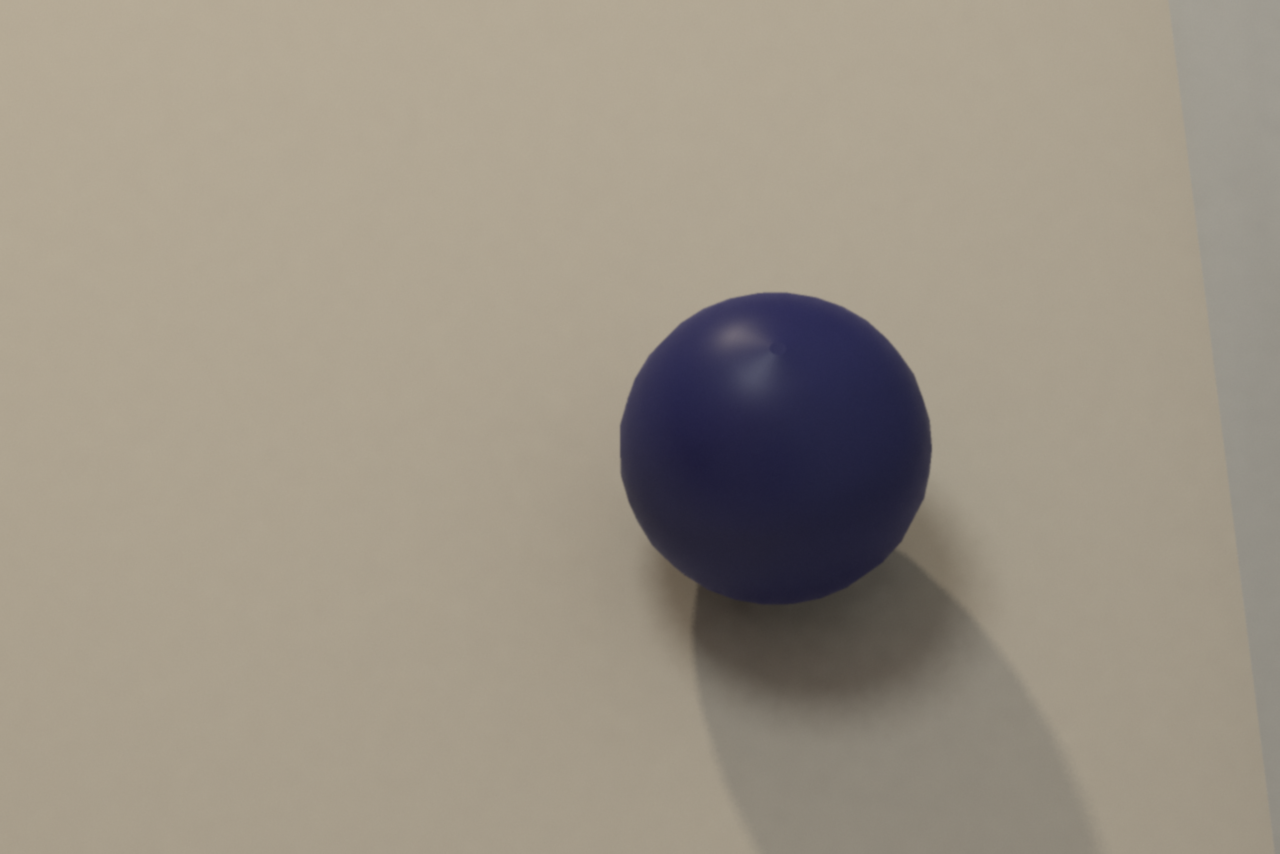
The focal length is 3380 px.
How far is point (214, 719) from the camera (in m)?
0.513
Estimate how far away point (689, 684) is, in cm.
51.6
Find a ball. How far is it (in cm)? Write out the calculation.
Position in the image: (775, 448)
Edge pixels: (620, 448), (931, 448)
Size in the image = 931 - 620 = 311 px
Actual size: about 4.7 cm
Depth = focal length * actual size / size in the image = 3380 * 4.7 / 311 = 51.1 cm
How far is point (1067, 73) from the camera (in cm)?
59.5
